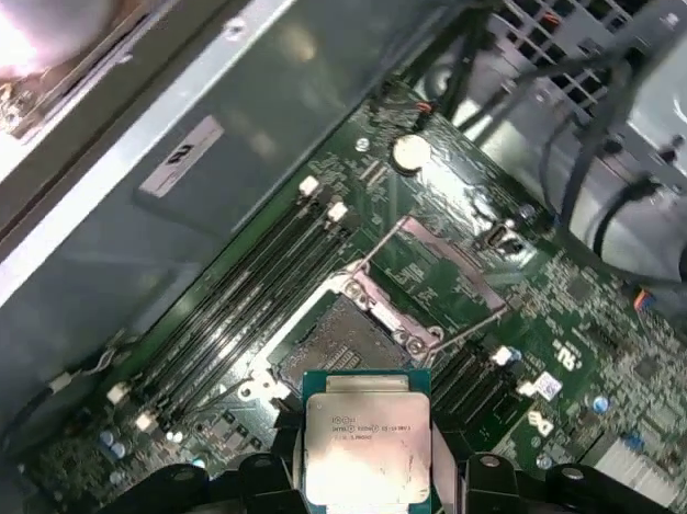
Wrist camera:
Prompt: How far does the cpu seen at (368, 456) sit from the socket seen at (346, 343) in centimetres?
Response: 9.5 cm

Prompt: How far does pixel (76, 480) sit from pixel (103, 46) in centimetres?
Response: 25.8 cm

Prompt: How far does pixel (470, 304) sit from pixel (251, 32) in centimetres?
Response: 19.0 cm

